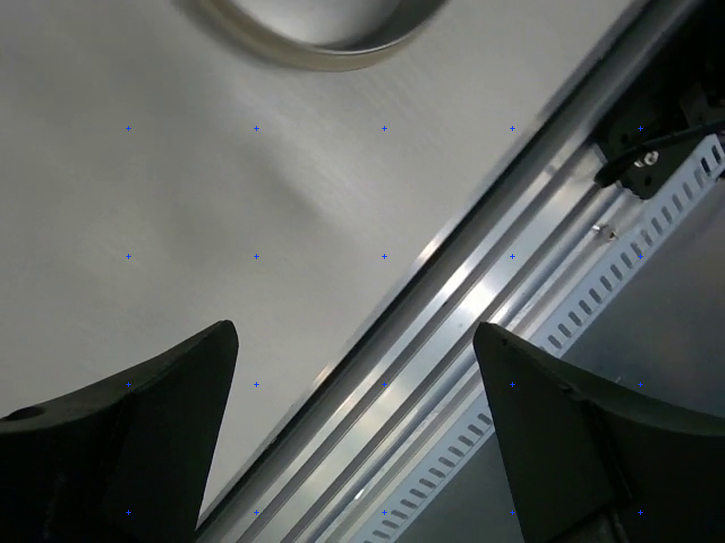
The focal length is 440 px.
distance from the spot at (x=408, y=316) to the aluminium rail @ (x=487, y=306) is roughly 57 mm
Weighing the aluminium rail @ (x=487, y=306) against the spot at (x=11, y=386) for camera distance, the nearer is the spot at (x=11, y=386).
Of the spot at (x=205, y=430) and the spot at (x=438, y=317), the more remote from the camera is the spot at (x=438, y=317).
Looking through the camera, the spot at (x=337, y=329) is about 256 mm away.
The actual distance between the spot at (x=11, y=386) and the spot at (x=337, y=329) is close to 159 mm.
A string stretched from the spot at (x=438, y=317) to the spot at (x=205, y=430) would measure 185 mm.
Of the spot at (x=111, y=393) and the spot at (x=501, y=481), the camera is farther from the spot at (x=501, y=481).
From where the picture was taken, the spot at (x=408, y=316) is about 270 mm away.
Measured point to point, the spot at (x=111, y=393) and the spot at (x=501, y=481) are 362 mm apart.
